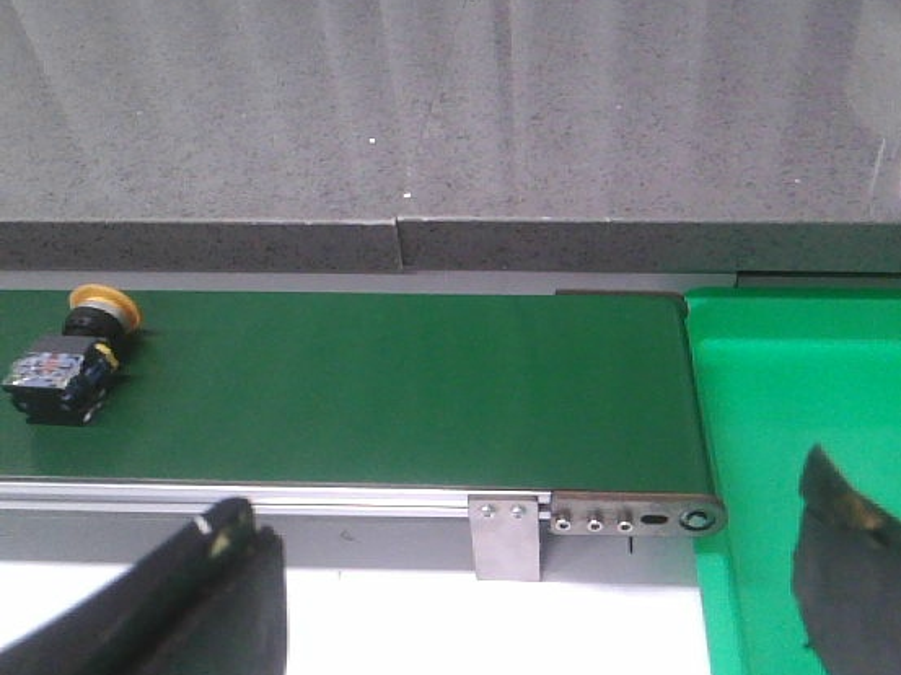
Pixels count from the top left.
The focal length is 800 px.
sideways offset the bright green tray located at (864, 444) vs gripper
right: 8.0 inches

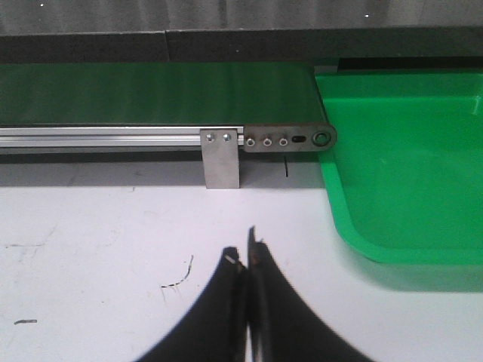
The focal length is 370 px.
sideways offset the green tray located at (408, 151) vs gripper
right: 7.0 inches

